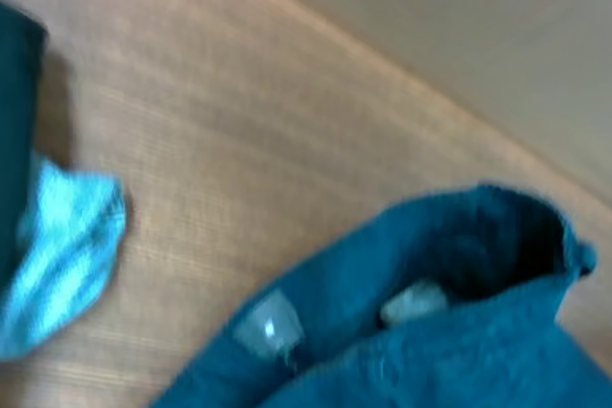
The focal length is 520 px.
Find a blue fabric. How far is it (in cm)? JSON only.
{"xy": [70, 230], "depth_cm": 21.5}
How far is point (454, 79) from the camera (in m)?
0.353
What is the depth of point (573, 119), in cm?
35.7
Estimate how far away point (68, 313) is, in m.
0.232
